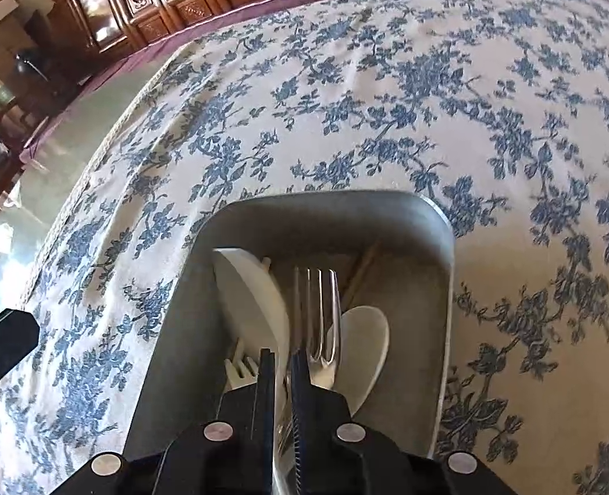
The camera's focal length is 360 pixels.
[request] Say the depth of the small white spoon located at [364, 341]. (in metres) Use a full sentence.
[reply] The estimated depth of the small white spoon located at [364, 341] from the camera is 0.157 m.
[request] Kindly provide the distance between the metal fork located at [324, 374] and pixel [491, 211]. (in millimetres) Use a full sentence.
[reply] The distance from the metal fork located at [324, 374] to pixel [491, 211] is 135 mm.
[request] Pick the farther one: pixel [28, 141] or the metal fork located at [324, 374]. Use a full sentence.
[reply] As for pixel [28, 141] and the metal fork located at [324, 374], the farther away is pixel [28, 141].
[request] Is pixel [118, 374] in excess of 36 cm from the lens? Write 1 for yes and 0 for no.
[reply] 0
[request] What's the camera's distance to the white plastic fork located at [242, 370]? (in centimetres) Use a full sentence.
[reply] In camera coordinates, the white plastic fork located at [242, 370] has a depth of 18.1 cm.
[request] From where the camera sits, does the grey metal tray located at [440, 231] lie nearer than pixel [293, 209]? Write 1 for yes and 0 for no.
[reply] 1
